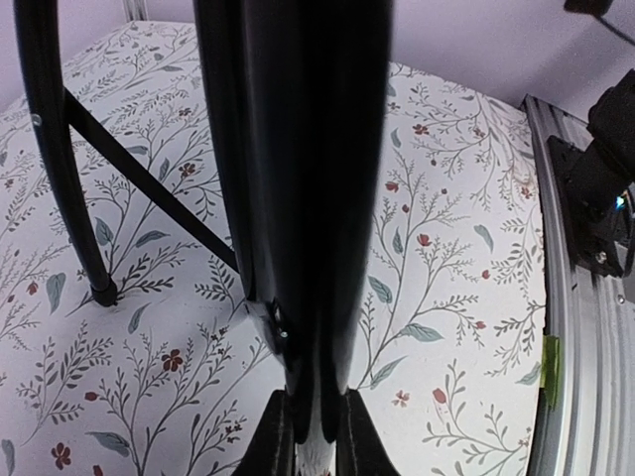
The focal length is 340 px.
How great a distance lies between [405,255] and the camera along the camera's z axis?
24.4 cm

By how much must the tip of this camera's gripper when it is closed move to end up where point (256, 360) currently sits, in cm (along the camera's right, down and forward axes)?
(-3.5, 2.5, 10.0)

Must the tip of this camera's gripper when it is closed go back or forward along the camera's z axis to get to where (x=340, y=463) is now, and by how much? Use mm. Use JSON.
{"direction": "back", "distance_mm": 36}

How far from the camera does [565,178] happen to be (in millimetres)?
300

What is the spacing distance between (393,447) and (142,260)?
20.9 cm

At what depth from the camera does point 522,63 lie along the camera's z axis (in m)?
0.396

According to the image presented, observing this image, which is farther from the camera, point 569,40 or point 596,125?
point 569,40

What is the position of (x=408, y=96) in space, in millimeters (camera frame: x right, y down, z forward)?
(112, -163, 372)

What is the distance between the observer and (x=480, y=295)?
22.9 cm

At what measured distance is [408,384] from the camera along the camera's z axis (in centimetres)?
19.0

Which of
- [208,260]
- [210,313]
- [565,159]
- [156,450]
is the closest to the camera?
[156,450]

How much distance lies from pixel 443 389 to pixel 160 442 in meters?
0.176

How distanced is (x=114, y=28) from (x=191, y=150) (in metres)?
0.461

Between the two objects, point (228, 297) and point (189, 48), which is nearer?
point (228, 297)

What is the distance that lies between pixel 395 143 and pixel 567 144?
254 mm

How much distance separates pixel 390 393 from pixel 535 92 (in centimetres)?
49.7

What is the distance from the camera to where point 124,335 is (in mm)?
192

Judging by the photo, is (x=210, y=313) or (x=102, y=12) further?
(x=102, y=12)

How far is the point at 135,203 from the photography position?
0.253m

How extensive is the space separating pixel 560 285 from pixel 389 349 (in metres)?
0.171

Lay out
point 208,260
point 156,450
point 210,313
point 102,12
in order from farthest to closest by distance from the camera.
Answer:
point 102,12 > point 208,260 > point 210,313 > point 156,450

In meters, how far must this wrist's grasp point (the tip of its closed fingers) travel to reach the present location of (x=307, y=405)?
0.022

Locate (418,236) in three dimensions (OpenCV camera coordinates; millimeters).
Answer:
(81, 2, 255)

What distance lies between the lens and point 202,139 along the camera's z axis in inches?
11.84

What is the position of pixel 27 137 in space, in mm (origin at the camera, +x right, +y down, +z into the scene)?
(-351, -117, 298)

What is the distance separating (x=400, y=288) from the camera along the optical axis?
22.8 cm

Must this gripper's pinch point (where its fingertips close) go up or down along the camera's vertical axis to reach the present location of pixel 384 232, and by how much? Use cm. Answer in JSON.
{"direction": "up", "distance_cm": 5.3}
